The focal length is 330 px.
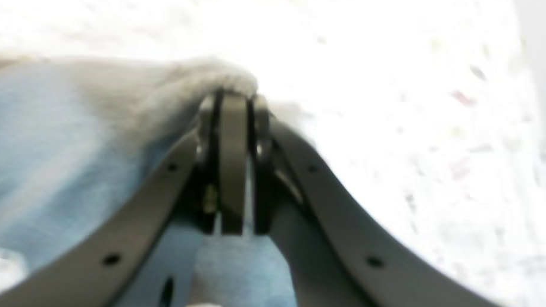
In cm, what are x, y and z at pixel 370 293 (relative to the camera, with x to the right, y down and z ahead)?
(1.5, 2.2, 5.3)

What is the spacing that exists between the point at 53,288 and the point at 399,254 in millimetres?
59

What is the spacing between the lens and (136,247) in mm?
59

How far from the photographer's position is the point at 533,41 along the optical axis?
239 mm

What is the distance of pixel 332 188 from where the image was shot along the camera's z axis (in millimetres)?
79

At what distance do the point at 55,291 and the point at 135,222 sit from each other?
2.0 centimetres

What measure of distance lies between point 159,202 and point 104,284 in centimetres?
2.3

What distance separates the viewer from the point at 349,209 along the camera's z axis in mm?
73

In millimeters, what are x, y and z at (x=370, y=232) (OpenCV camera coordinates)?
(19, 16, 67)

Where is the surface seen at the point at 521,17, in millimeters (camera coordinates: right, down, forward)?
(169, -93, 236)

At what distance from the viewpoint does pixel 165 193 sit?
0.244 ft

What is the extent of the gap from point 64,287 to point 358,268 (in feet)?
0.158

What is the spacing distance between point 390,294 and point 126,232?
4.8 cm

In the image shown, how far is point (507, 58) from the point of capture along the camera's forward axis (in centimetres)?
23.8

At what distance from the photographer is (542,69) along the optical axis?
9.52 inches

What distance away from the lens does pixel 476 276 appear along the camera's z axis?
0.894 ft

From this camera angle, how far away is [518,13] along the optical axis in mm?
234
